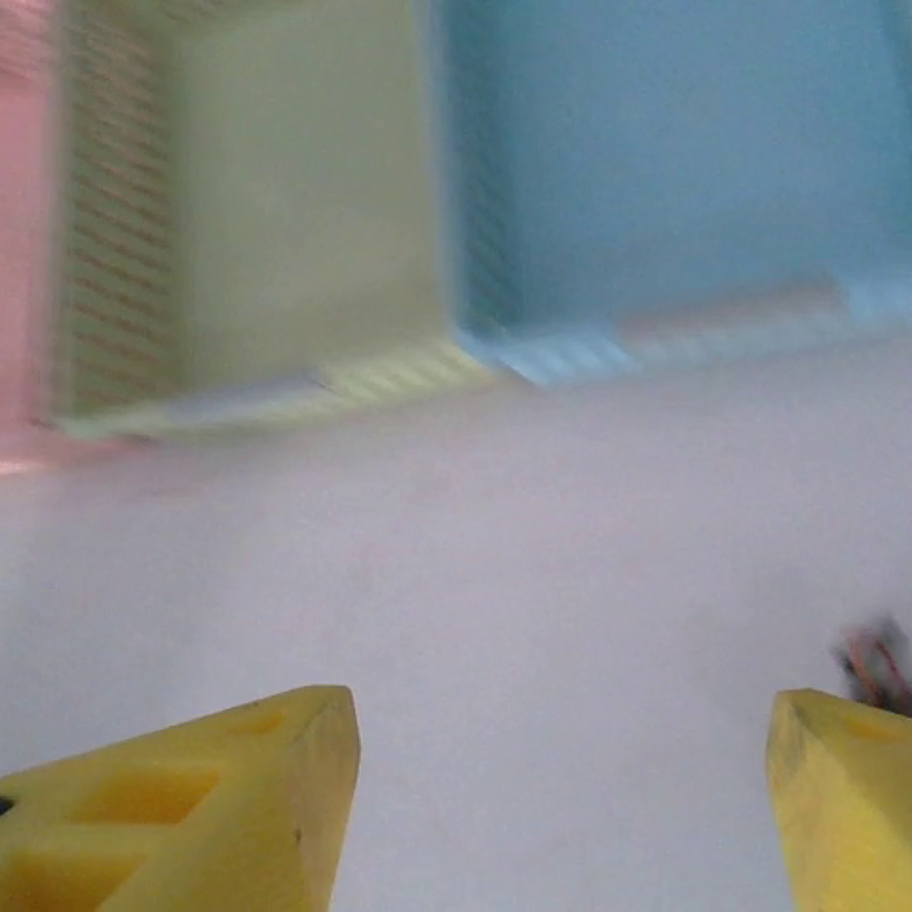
What's the left-right and up-down distance between where the gripper is pointing and the blue basket near [684, 181]? -> 5.9 cm right, 2.9 cm up
Current distance from fingertips to the green basket near [246, 274]? -> 40.4 cm
Compute the distance along the gripper's forward axis from the finger tips to the blue basket near [684, 181]. -> 31.3 cm
